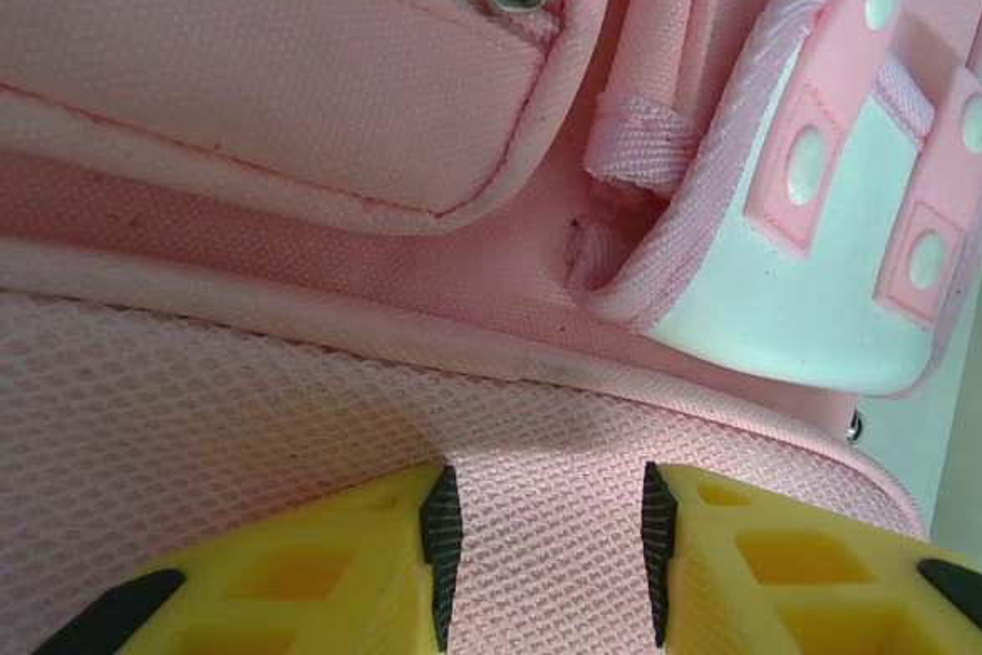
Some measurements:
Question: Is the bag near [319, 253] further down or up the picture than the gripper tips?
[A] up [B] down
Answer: A

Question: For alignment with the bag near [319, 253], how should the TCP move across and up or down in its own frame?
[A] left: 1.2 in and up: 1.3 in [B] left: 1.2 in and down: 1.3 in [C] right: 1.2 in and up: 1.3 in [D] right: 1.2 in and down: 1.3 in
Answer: A

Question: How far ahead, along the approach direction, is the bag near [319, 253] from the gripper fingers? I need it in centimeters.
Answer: 1.2 cm

